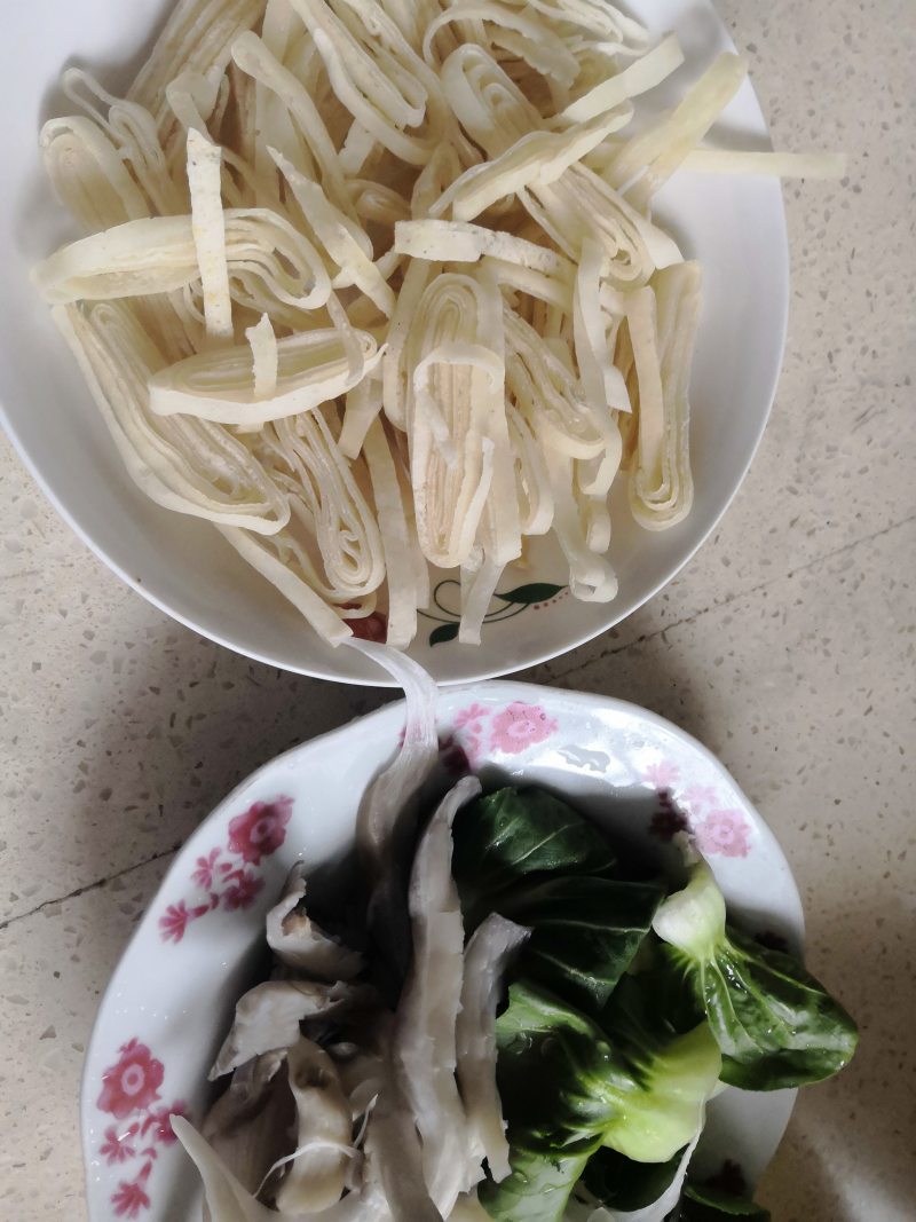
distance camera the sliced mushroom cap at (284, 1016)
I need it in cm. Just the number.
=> 37.6
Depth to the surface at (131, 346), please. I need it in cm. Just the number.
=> 33.7
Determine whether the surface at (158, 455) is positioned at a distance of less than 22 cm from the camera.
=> No
